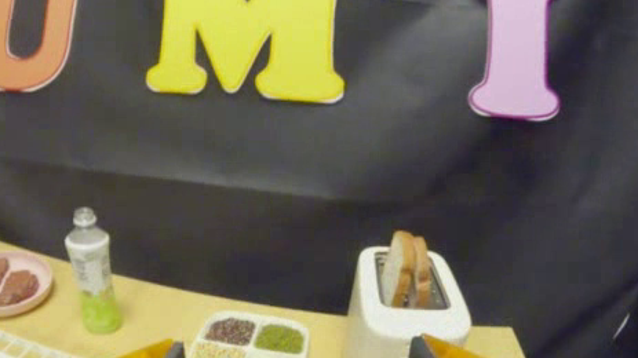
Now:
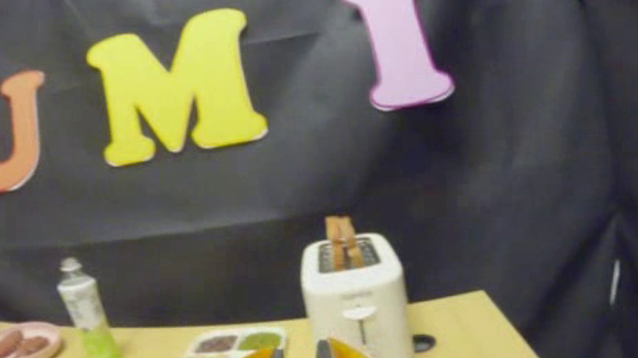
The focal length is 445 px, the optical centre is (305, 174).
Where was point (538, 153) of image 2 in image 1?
[605, 197]
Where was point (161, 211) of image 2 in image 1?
[195, 154]
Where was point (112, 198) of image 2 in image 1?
[141, 127]
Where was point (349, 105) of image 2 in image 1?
[443, 96]
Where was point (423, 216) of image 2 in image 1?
[473, 232]
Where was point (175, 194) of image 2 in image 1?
[216, 140]
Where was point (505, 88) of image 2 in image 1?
[600, 125]
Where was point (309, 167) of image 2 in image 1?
[377, 151]
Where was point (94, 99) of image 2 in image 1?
[149, 11]
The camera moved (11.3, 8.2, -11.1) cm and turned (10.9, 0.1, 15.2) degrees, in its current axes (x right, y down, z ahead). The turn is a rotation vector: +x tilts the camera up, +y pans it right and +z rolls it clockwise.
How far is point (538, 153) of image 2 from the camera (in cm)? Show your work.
Match in image 1: (605, 197)
Lens distortion: too large to triangulate
Depth by eye ≈ 81.7 cm
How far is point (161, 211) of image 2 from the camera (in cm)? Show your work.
Match in image 1: (195, 154)
Lens distortion: too large to triangulate
Depth by eye ≈ 86.7 cm
